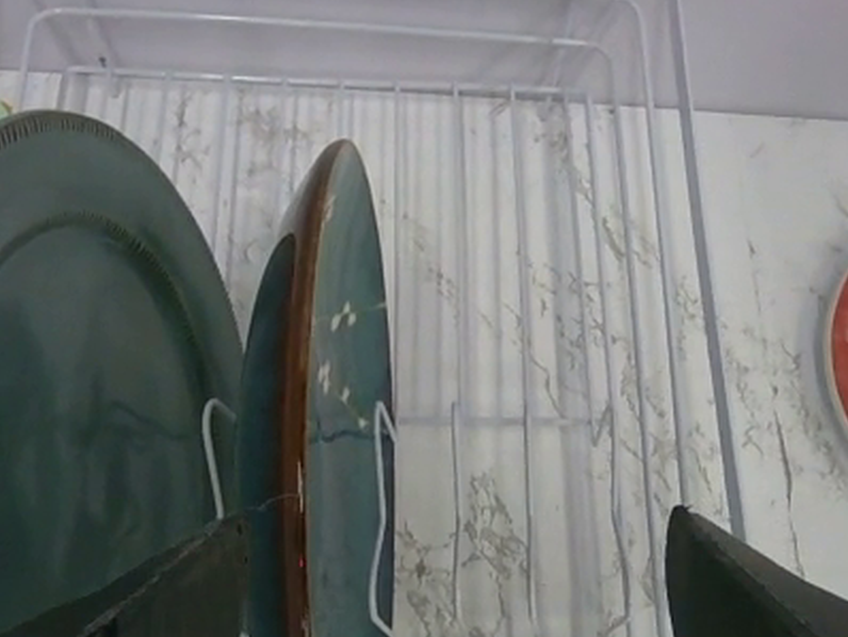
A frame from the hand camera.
If the teal plate at 52,335 were pushed directly toward the centre of the photo, which way would it move in the image, left or right?
Right.

Would a small pan to the right move the teal plate at 52,335 closer to the edge of the picture?
Yes.

